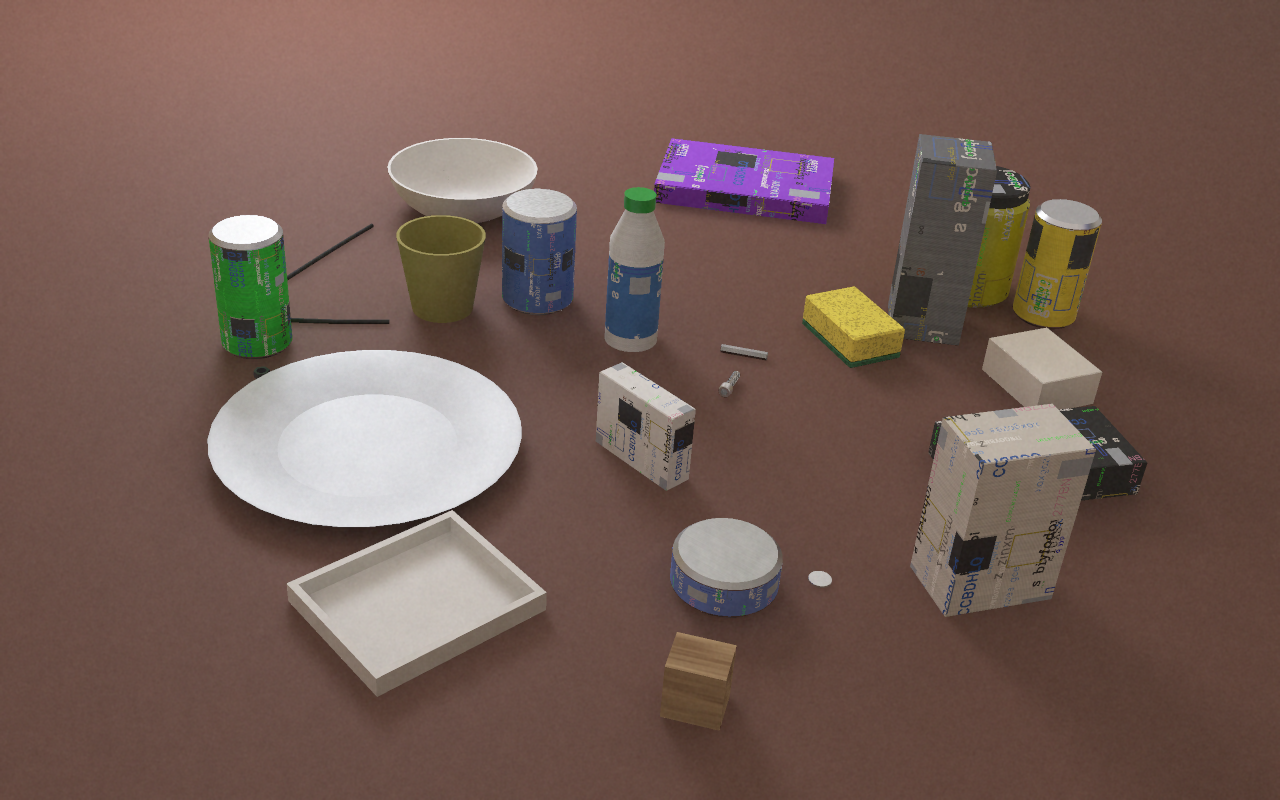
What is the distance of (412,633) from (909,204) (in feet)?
2.217

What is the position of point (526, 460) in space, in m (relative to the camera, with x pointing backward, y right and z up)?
(-1.201, -0.098, -0.052)

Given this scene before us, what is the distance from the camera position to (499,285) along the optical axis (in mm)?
1457

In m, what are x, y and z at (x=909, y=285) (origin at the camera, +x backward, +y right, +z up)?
(-1.381, 0.269, 0.114)

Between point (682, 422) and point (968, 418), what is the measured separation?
23.9 cm

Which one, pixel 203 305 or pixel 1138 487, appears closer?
pixel 1138 487

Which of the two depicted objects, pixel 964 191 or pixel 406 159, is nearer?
pixel 964 191

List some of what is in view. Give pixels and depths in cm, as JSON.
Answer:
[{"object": "can", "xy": [1056, 263], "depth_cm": 140.6}, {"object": "sponge", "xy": [853, 327], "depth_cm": 136.0}]

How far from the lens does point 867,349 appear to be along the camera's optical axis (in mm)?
1356

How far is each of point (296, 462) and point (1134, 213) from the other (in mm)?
1086

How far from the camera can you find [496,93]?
1.909 metres

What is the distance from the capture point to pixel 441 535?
110.4 centimetres

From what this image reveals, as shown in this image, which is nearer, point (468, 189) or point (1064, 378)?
point (1064, 378)

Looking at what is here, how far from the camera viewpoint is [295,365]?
127.3 centimetres

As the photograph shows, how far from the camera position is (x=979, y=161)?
51.92 inches

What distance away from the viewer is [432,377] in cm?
127.9

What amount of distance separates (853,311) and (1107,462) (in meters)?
0.308

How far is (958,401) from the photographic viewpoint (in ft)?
4.340
